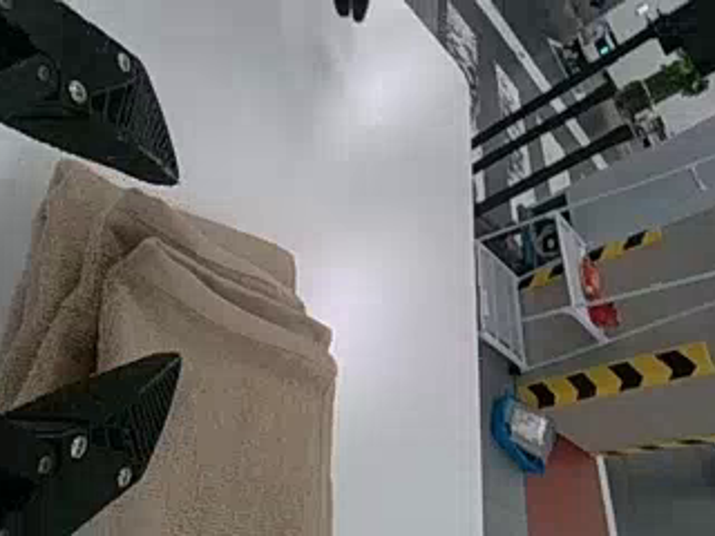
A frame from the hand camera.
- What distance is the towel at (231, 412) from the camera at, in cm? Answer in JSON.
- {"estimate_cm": 29.8}
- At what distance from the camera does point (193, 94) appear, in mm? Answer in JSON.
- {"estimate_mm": 398}
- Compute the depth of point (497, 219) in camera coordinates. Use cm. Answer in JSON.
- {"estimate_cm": 292.2}
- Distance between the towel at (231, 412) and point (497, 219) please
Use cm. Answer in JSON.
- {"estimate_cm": 280.6}
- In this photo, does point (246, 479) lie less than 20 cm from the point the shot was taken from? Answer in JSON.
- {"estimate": false}
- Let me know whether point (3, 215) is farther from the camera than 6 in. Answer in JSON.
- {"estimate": true}
